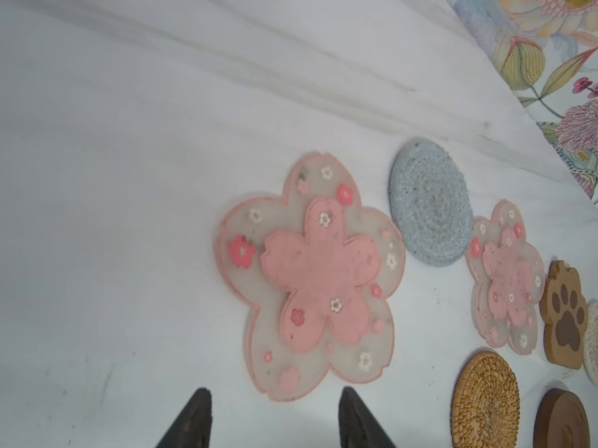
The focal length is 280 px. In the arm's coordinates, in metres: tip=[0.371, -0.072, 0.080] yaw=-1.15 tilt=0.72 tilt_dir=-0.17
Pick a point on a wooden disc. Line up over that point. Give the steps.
Wooden disc: at (561, 439)
Spot straight below the gripper: (215, 356)
Offset right in the image: about 0.394 m
Offset up in the image: about -0.130 m
Image right, in the arm's axes = (cos(yaw), sin(yaw)) = (cos(-1.15), sin(-1.15)) = (0.408, -0.913)
Image up, in the arm's axes = (-sin(yaw), cos(yaw)) = (0.913, 0.408)
Move = offset right * image right + offset up * image up = 0.394 * (0.408, -0.913) + (-0.130) * (0.913, 0.408) = (0.042, -0.413) m
Target = tip + move = (0.371, -0.072) + (0.042, -0.413) = (0.413, -0.485) m
Length of the move = sqrt(0.042^2 + (-0.413)^2) = 0.415 m
Lined up to begin with (within 0.02 m)? 0.415 >= 0.02, so no
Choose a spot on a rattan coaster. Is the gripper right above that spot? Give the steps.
Rattan coaster: at (484, 414)
Spot straight below the gripper: (215, 356)
Offset right in the image: about 0.251 m
Offset up in the image: about -0.077 m
Image right, in the arm's axes = (cos(yaw), sin(yaw)) = (cos(-1.15), sin(-1.15)) = (0.408, -0.913)
Image up, in the arm's axes = (-sin(yaw), cos(yaw)) = (0.913, 0.408)
Move = offset right * image right + offset up * image up = 0.251 * (0.408, -0.913) + (-0.077) * (0.913, 0.408) = (0.032, -0.261) m
Target = tip + move = (0.371, -0.072) + (0.032, -0.261) = (0.403, -0.333) m
Length of the move = sqrt(0.032^2 + (-0.261)^2) = 0.263 m
Lined up (within 0.02 m)? 0.263 >= 0.02, so no
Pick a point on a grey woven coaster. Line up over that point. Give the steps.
Grey woven coaster: at (431, 209)
Spot straight below the gripper: (215, 356)
Offset right in the image: about 0.195 m
Offset up in the image: about 0.098 m
Image right, in the arm's axes = (cos(yaw), sin(yaw)) = (cos(-1.15), sin(-1.15)) = (0.408, -0.913)
Image up, in the arm's axes = (-sin(yaw), cos(yaw)) = (0.913, 0.408)
Move = offset right * image right + offset up * image up = 0.195 * (0.408, -0.913) + 0.098 * (0.913, 0.408) = (0.169, -0.138) m
Target = tip + move = (0.371, -0.072) + (0.169, -0.138) = (0.540, -0.210) m
Length of the move = sqrt(0.169^2 + (-0.138)^2) = 0.218 m
Lined up to begin with (within 0.02 m)? 0.218 >= 0.02, so no
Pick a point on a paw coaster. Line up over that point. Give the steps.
Paw coaster: at (563, 316)
Spot straight below the gripper: (215, 356)
Offset right in the image: about 0.432 m
Offset up in the image: about -0.005 m (as if seen from straight overhead; perspective puts the point's pixel above the landing spot)
Image right, in the arm's axes = (cos(yaw), sin(yaw)) = (cos(-1.15), sin(-1.15)) = (0.408, -0.913)
Image up, in the arm's axes = (-sin(yaw), cos(yaw)) = (0.913, 0.408)
Move = offset right * image right + offset up * image up = 0.432 * (0.408, -0.913) + (-0.005) * (0.913, 0.408) = (0.172, -0.396) m
Target = tip + move = (0.371, -0.072) + (0.172, -0.396) = (0.543, -0.468) m
Length of the move = sqrt(0.172^2 + (-0.396)^2) = 0.432 m
Lined up to begin with (within 0.02 m)? 0.432 >= 0.02, so no
